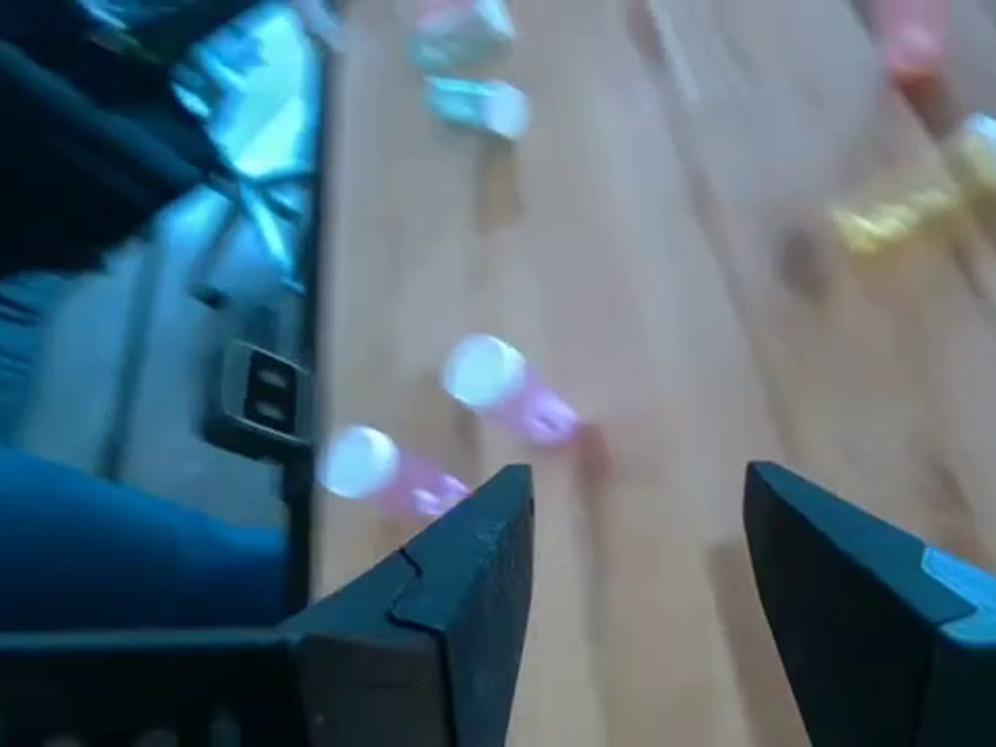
(1) Measure how far the pink bottle at <492, 382> is from the gripper's fingertips. (in cm) Answer in JSON.
Solution: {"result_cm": 13}
